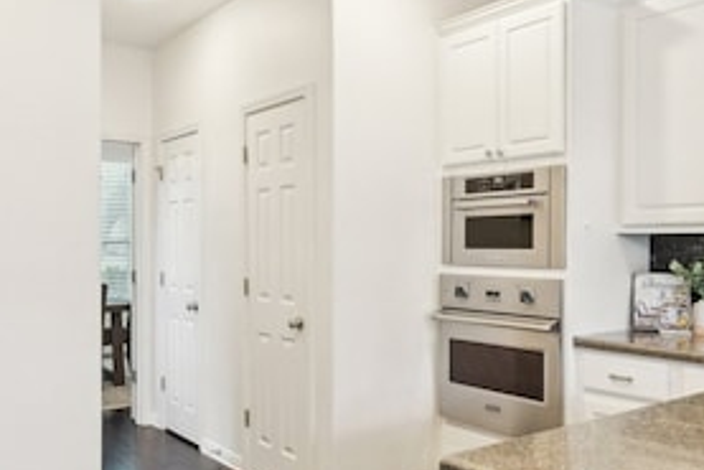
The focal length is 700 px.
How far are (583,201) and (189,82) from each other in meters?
2.66

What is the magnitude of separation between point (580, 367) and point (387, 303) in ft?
3.06

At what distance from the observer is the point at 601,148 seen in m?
3.11

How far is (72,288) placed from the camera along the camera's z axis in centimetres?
268

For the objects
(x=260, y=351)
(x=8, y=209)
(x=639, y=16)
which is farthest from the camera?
(x=260, y=351)

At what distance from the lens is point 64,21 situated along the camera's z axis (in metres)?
2.68

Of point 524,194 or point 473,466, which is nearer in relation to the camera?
point 473,466

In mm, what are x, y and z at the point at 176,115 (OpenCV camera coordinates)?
(-1163, -794, 4649)

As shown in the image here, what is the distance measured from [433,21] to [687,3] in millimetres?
1189

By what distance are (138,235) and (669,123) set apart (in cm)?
351

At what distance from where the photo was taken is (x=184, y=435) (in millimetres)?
4566

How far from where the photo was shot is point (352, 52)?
323 centimetres

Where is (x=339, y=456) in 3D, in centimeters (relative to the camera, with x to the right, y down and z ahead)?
(-5, 101, 318)

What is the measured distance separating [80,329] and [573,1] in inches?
95.6

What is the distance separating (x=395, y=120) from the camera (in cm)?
339

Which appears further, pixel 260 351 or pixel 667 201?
pixel 260 351

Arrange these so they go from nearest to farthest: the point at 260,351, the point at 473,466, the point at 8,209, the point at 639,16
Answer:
1. the point at 473,466
2. the point at 8,209
3. the point at 639,16
4. the point at 260,351

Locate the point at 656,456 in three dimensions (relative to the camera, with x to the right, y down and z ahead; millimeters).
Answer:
(552, 399, 1248)

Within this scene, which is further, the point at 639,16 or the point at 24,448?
the point at 639,16

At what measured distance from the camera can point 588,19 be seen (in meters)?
3.04

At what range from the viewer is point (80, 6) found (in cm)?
272

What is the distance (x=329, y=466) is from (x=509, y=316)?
1070 millimetres

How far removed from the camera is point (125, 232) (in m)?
5.85
